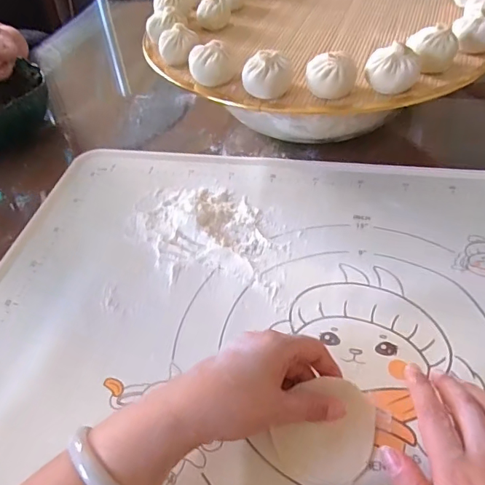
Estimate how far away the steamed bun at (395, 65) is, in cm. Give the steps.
Edges: (364, 68), (420, 68)
Real size ≈ 5.1 cm
Apparent size = 420 − 364 = 56 px
Focal length ≈ 470 px
Depth = focal length × real size ÷ apparent size = 470 × 5.1 ÷ 56 = 42.8 cm
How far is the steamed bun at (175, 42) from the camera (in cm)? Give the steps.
Edges: (186, 26), (165, 63)
Real size ≈ 4.4 cm
Apparent size = √((186 − 165)² + (63 − 26)²) = 43 px
Depth = focal length × real size ÷ apparent size = 470 × 4.4 ÷ 43 = 48.1 cm
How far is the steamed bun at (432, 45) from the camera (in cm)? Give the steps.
Edges: (423, 28), (446, 70)
Real size ≈ 4.5 cm
Apparent size = √((446 − 423)² + (70 − 28)²) = 48 px
Depth = focal length × real size ÷ apparent size = 470 × 4.5 ÷ 48 = 44.1 cm
